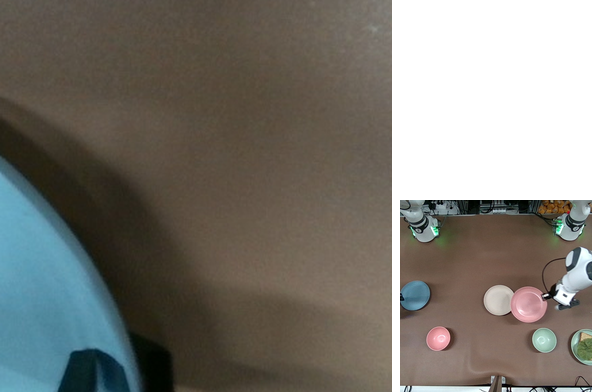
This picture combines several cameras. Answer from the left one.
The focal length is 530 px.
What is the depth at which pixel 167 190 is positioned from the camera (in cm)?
13.6

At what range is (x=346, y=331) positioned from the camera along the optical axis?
0.143 metres

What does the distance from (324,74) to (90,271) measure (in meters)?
0.073

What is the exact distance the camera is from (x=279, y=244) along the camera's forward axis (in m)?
0.137

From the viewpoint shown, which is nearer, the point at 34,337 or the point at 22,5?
the point at 22,5

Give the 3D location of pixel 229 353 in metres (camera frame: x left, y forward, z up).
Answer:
(-0.009, 0.151, -0.045)

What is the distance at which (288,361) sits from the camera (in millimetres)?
149

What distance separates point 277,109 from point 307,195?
0.075 ft

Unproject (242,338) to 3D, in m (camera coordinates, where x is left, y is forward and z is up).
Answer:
(-0.013, 0.149, -0.040)

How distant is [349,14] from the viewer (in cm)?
11.5

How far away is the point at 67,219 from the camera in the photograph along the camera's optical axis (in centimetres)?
14.3

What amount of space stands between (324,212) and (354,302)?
0.087 ft

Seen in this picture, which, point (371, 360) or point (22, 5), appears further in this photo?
point (371, 360)

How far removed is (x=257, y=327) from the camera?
0.147m

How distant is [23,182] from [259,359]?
0.267 ft

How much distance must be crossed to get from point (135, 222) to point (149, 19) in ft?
0.171

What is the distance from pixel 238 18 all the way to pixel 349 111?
0.109 ft

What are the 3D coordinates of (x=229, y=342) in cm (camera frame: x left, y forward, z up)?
(-0.9, 15.0, -4.1)

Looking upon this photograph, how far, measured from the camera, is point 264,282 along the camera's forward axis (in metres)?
0.141

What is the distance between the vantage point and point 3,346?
14.9 cm
